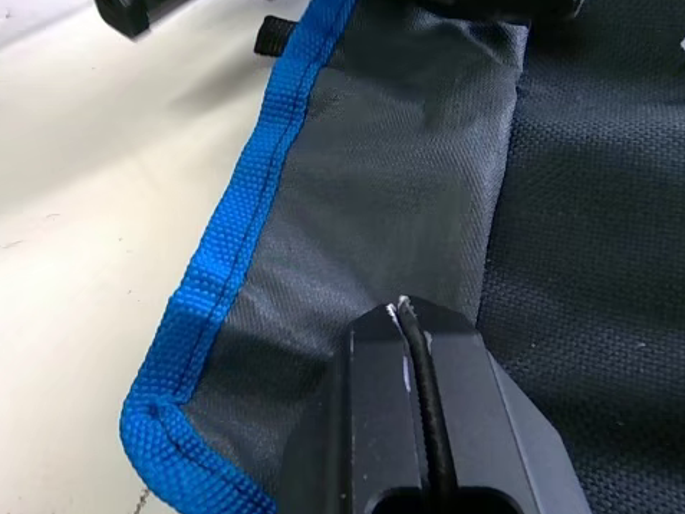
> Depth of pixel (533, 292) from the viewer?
10.2 cm
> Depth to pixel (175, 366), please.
9.9 cm
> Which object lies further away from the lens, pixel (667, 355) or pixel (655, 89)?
pixel (655, 89)
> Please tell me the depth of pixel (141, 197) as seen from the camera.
13.6 cm
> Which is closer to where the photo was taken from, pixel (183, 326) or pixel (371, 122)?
pixel (183, 326)
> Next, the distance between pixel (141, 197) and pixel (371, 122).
5.8 cm
